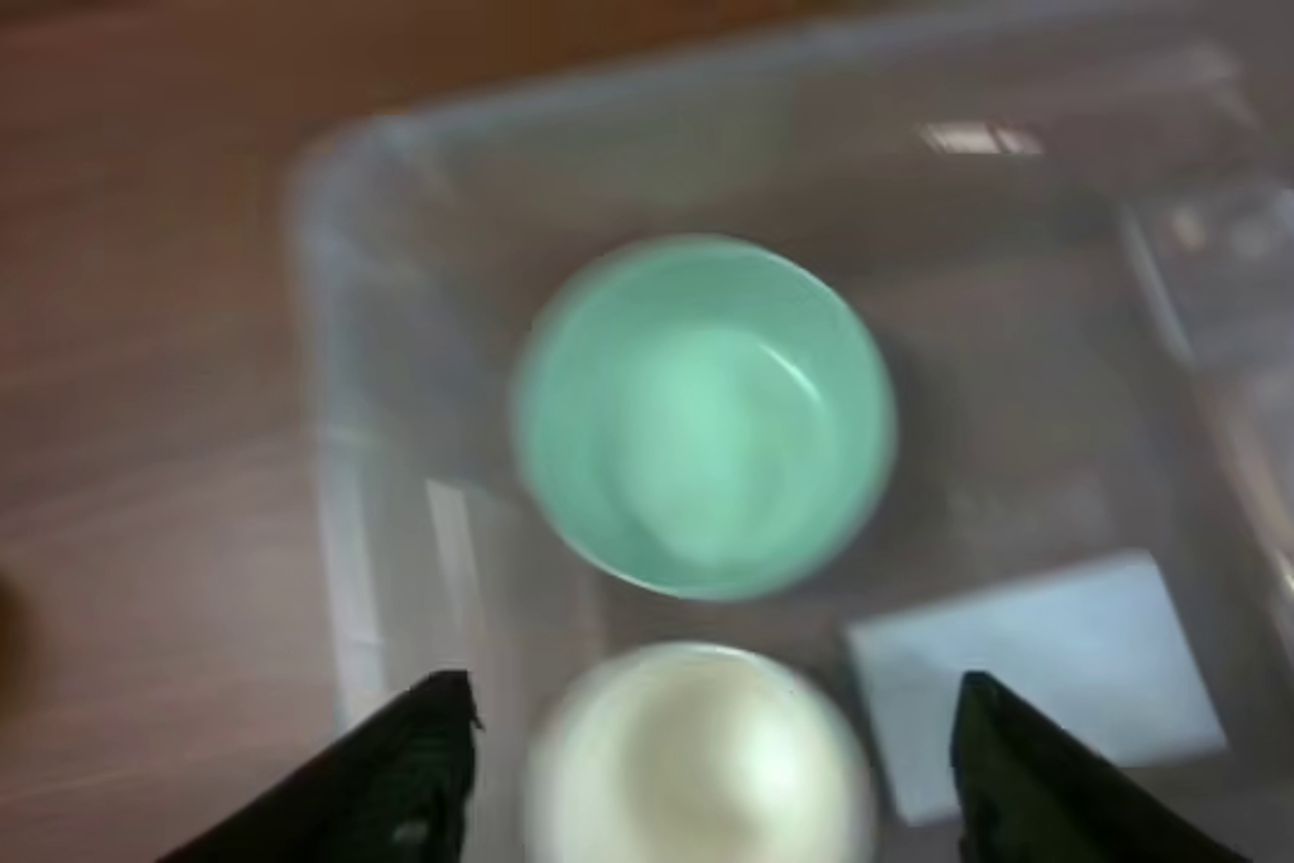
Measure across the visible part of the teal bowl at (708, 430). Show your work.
Real size ≈ 12.4 cm
Edge pixels: (532, 333), (873, 503)
Size in pixels = √((873 − 532)² + (503 − 333)²) = 381 px
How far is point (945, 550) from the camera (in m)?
0.305
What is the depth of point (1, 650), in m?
0.314
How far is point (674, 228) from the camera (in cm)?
27.9
